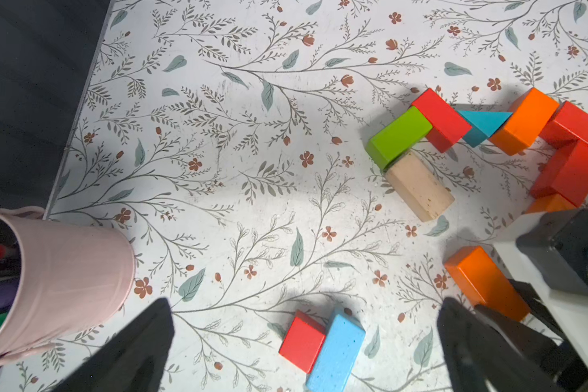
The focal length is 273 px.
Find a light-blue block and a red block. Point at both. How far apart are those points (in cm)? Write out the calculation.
Light-blue block: pixel (335, 356), depth ≈ 22.4 cm
Red block: pixel (302, 341), depth ≈ 22.8 cm
Difference in the image plane ≈ 2.9 cm
Depth difference = 22.8 − 22.4 = 0.4 cm
Distance = √(difference in the image plane² + depth difference²) = √(2.9² + 0.4²) = 2.9 cm
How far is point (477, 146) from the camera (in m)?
0.30
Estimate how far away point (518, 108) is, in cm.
28.0
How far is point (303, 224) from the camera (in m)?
0.28
